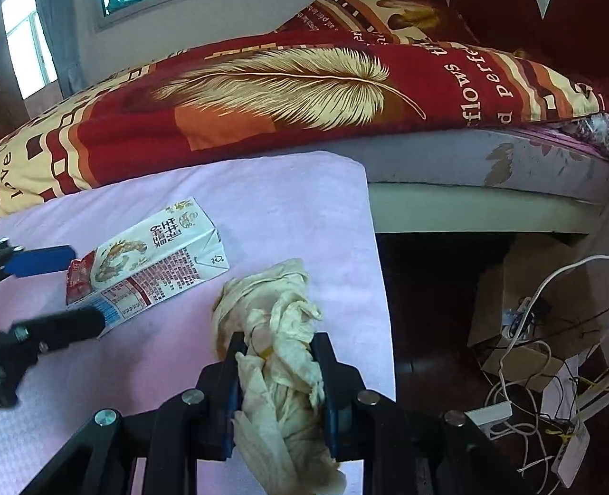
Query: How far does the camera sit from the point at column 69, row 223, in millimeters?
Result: 258 mm, roughly.
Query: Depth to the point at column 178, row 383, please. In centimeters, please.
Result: Roughly 13.0 cm.
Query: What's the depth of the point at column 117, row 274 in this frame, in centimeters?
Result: I'd estimate 14.2 cm.
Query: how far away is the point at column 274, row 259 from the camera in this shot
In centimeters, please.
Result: Somewhere near 19.3 cm.
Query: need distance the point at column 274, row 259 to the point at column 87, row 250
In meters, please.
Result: I get 0.184 m.
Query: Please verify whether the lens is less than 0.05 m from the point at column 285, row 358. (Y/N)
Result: N.
